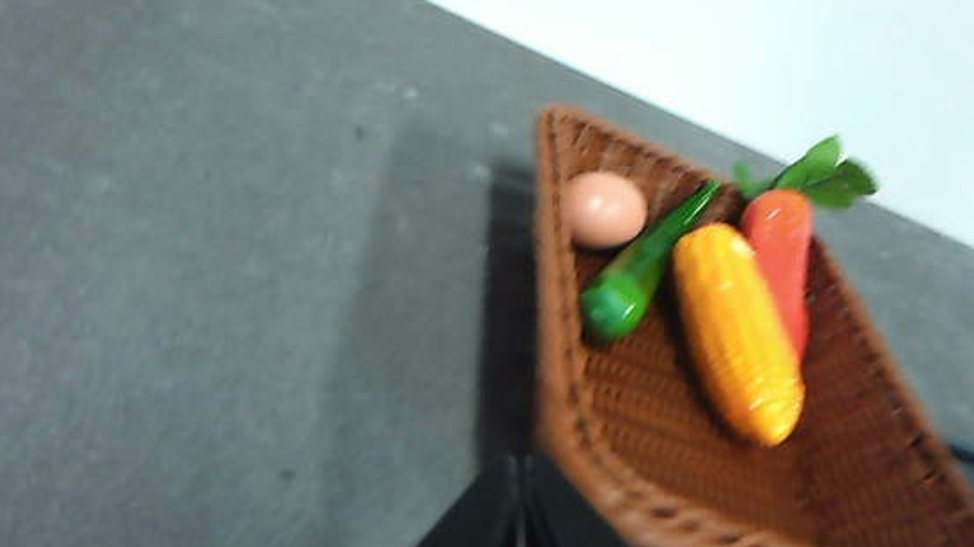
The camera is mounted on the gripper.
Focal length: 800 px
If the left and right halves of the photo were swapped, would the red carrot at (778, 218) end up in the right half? no
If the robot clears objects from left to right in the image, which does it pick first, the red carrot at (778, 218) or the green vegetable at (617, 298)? the green vegetable
